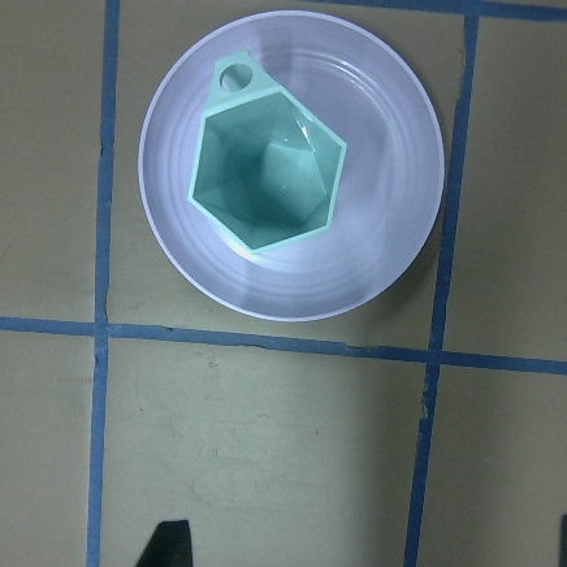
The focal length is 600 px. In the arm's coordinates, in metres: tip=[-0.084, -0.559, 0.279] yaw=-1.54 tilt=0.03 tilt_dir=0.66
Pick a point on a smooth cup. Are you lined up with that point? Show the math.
Smooth cup: pixel (268, 176)
Where the gripper would land: (350, 358)
Gap right in the picture ≈ -0.055 m
Gap up in the picture ≈ 0.130 m
Picture right, in the arm's axes = (cos(yaw), sin(yaw)) = (cos(-1.54), sin(-1.54)) = (0.031, -1.000)
Picture up, in the arm's axes = (-sin(yaw), cos(yaw)) = (1.000, 0.031)
Move = gap right * picture right + gap up * picture up = -0.055 * (0.031, -1.000) + 0.130 * (1.000, 0.031) = (0.128, 0.059) m
Goal = tip + move = (-0.084, -0.559) + (0.128, 0.059) = (0.044, -0.500) m
Length of the move = sqrt(0.128^2 + 0.059^2) = 0.141 m
Lined up (within 0.02 m)? 0.141 >= 0.02, so no
